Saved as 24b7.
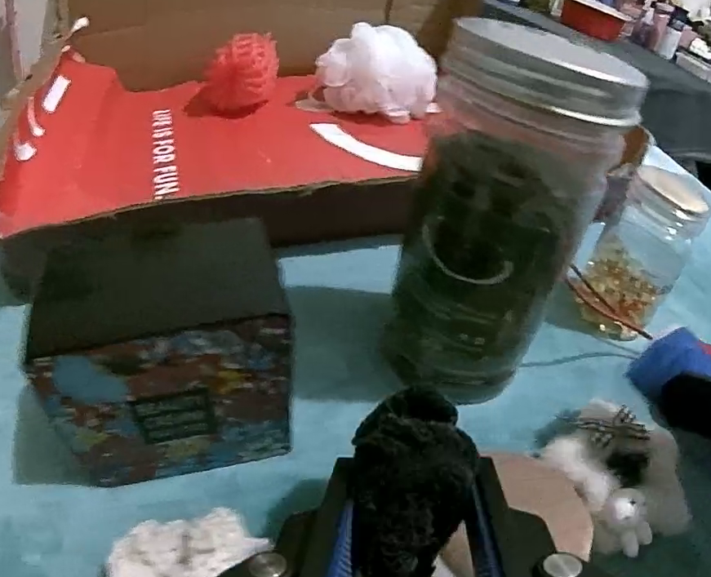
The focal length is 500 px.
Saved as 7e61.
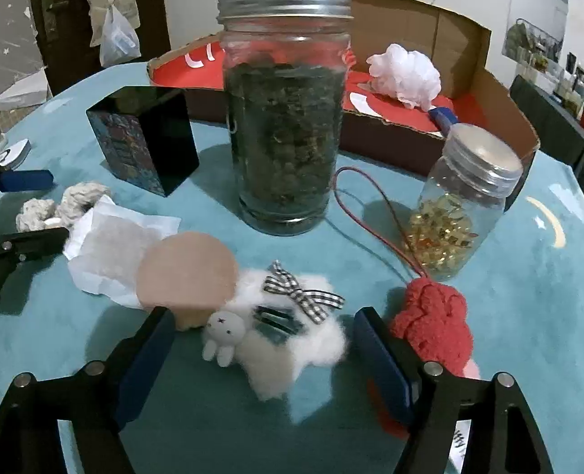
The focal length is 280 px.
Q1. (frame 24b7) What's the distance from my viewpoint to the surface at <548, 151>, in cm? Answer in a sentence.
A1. I'd say 11.6 centimetres.

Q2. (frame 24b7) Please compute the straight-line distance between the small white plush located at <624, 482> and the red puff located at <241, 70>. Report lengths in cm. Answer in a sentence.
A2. My estimate is 32.6 centimetres.

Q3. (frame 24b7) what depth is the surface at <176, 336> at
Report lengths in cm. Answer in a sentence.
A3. That's 10.7 centimetres.

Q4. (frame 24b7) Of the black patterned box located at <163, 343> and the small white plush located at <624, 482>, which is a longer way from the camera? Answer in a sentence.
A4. The farther one is the small white plush.

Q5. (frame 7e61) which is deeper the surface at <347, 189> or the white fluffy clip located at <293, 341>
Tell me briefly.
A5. The surface at <347, 189>.

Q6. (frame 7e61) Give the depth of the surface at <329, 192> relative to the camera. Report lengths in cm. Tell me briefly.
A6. 15.4 centimetres, roughly.

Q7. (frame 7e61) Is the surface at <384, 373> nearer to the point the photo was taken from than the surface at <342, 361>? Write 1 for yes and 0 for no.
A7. 1

